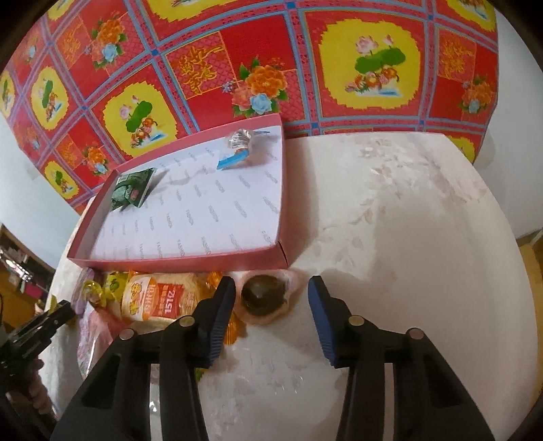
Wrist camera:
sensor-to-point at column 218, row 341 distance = 7.6 centimetres
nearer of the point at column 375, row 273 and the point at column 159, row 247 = the point at column 375, row 273
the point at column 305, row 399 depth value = 8.8 centimetres
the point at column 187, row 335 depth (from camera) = 6.8 centimetres
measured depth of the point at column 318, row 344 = 10.7 centimetres
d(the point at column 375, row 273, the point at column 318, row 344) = 5.8 centimetres
